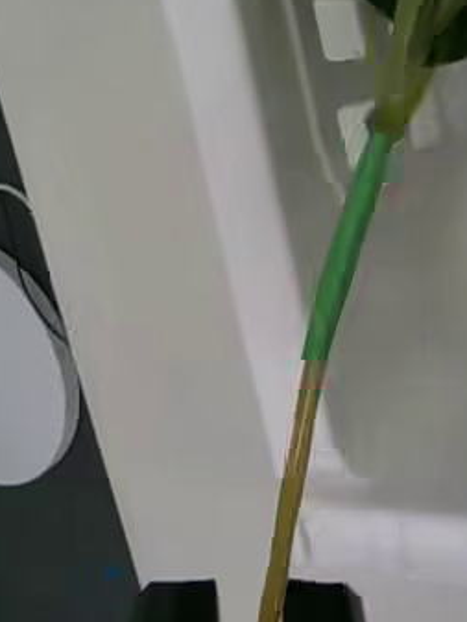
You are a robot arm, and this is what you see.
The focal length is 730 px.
[request] please estimate depth for the point at (445, 100)
Tell me briefly.
[reply] Close to 21.8 cm.
[request] please estimate depth for the point at (447, 541)
Tell me briefly.
[reply] Close to 13.7 cm.
[request] please estimate depth for the point at (100, 98)
Tell me briefly.
[reply] Close to 29.8 cm.
